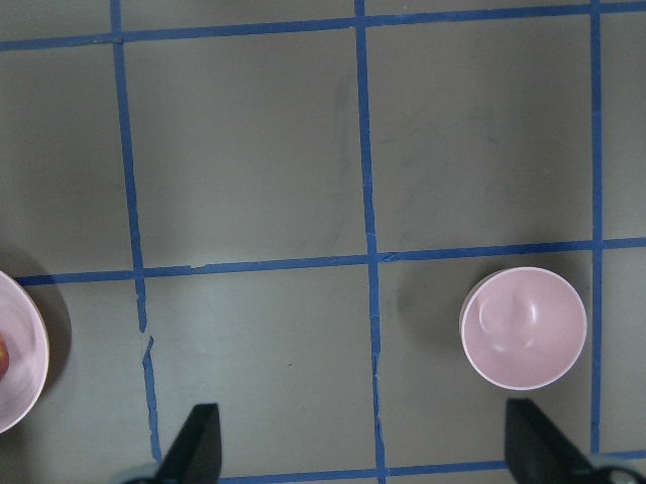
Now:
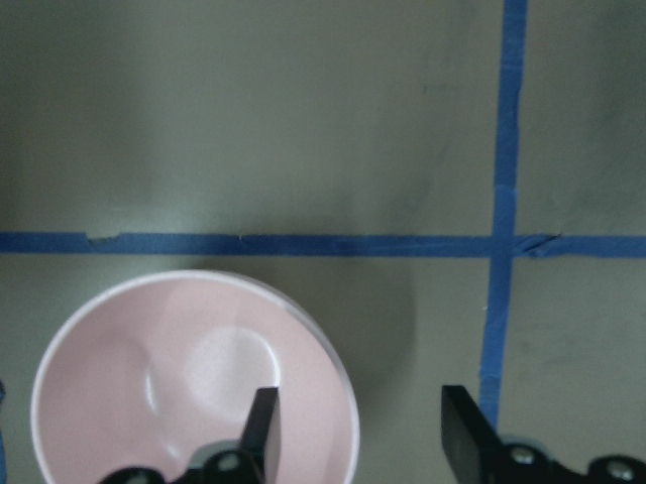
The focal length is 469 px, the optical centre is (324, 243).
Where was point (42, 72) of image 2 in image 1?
[169, 197]
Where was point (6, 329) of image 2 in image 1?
[153, 311]
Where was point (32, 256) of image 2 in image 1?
[165, 277]
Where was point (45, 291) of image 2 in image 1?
[172, 293]
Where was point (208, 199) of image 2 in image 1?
[244, 246]
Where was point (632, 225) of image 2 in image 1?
[426, 245]
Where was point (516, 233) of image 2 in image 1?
[377, 252]
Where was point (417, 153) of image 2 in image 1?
[332, 221]
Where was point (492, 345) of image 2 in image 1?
[372, 302]
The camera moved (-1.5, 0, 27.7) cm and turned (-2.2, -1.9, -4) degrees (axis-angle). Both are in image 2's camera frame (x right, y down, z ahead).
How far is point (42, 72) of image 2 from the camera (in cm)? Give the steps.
Match in image 1: (169, 197)
Lens distortion: small
Without the rotation = (169, 197) rotated by (2.2, 1.9, 4) degrees = (190, 169)
Shift in x = 190 - 42 = 148 px
Pixels from centre = 190 - 324 = -134 px
Depth = (focal length * move right - pixels from centre * move ahead) / shift = (469 * (-1.5) - (-134) * 27.7) / 148 = (-703.5 - (-3711.8)) / 148 = 3008.3 / 148 = 20.3 cm
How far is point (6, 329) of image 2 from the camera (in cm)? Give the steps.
Match in image 1: (153, 311)
Lens distortion: small
Without the rotation = (153, 311) rotated by (2.2, 1.9, 4) degrees = (167, 281)
Shift in x = 167 - 6 = 161 px
Pixels from centre = 167 - 324 = -157 px
Depth = (focal length * move right - pixels from centre * move ahead) / shift = (469 * (-1.5) - (-157) * 27.7) / 161 = (-703.5 - (-4348.9)) / 161 = 3645.4 / 161 = 22.6 cm
